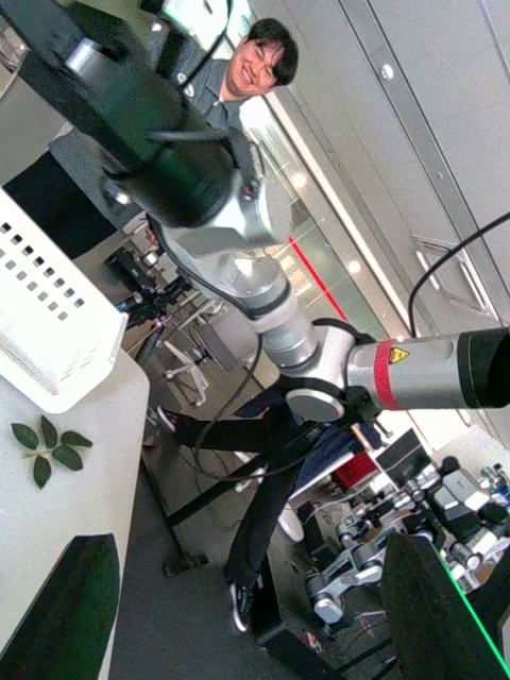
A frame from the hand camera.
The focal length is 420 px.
<question>I'd like to know which is nearer the camera: the spot at pixel x=134, y=131 or the spot at pixel x=373, y=519.</question>
<answer>spot at pixel x=134, y=131</answer>
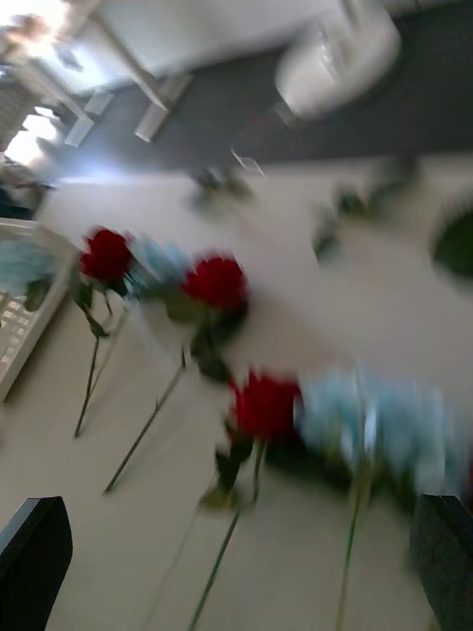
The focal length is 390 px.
<question>I'd like to know which is nearer the camera: the spot at pixel x=370, y=50 or the spot at pixel x=314, y=510.</question>
<answer>spot at pixel x=314, y=510</answer>
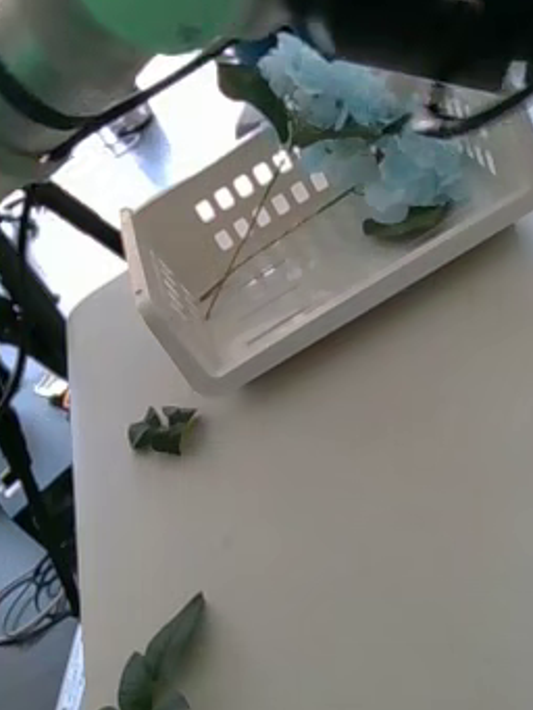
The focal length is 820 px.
<question>I'd like to know which is nearer the camera: the spot at pixel x=490, y=244 or the spot at pixel x=269, y=621.</question>
<answer>spot at pixel x=269, y=621</answer>
